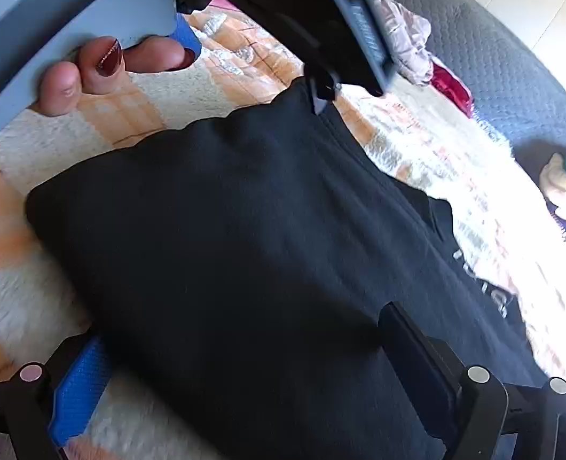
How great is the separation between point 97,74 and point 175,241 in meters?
0.06

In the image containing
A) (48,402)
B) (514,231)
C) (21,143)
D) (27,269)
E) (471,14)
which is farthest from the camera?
(471,14)

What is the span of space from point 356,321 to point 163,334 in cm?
7.4

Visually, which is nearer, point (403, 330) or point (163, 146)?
point (403, 330)

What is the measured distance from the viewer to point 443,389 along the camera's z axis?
7.1 cm

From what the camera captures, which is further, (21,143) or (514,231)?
(514,231)

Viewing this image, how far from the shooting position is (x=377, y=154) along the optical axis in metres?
0.30

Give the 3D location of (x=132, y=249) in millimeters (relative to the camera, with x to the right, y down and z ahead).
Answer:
(-48, 7, 97)

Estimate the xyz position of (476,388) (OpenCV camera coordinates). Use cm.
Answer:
(5.0, 4.0, 6.6)

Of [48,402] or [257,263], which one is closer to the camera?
[48,402]

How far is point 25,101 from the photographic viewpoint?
0.181 ft

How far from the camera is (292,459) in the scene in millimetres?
86

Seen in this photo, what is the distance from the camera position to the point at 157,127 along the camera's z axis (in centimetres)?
16.1

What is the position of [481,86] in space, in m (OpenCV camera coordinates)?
(1.169, -0.801, 1.515)

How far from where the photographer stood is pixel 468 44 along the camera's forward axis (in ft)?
4.80

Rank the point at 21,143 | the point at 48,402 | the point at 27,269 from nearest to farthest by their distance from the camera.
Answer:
the point at 48,402 < the point at 27,269 < the point at 21,143

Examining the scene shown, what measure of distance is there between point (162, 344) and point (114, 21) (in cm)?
9.3

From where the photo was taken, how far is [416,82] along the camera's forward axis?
3.187ft

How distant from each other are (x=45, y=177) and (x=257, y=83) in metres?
0.20

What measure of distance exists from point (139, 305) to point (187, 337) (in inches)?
0.69

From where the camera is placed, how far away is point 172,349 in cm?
8.9

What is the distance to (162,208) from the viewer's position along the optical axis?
0.11 meters

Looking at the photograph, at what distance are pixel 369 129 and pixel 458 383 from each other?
288mm
